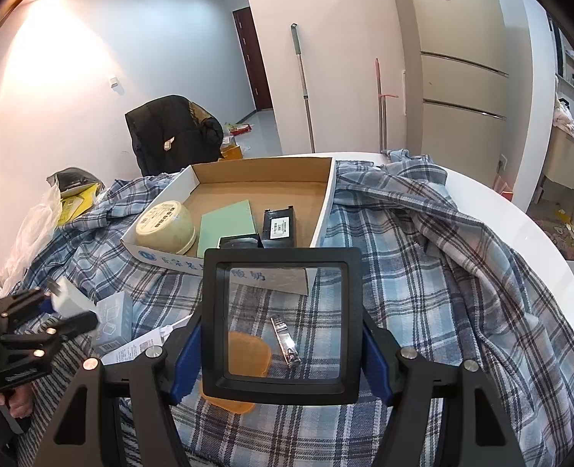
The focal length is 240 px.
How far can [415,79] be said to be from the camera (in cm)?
92.3

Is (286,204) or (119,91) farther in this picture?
(119,91)

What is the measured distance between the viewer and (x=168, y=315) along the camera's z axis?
20.4cm

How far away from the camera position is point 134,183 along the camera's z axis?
409mm

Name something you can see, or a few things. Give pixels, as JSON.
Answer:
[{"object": "black square-framed magnifier", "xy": [282, 327]}]

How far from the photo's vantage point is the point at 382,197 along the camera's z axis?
24.0cm

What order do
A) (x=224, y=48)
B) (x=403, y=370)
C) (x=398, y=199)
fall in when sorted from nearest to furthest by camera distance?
(x=403, y=370), (x=398, y=199), (x=224, y=48)

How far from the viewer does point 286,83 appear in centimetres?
140.3

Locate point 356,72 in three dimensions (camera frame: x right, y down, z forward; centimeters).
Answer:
(46.2, -105.8, 123.3)

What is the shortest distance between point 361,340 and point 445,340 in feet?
0.395

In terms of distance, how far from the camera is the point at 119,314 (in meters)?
0.188

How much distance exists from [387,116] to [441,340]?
1616 millimetres

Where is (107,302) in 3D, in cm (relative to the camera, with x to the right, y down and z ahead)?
(-20.4, 7.6, 20.2)

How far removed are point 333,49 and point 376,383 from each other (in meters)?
1.685

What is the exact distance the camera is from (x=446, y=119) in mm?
880

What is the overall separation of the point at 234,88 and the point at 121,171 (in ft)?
8.552

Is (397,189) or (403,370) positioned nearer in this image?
(403,370)

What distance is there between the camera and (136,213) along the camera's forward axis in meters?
0.377
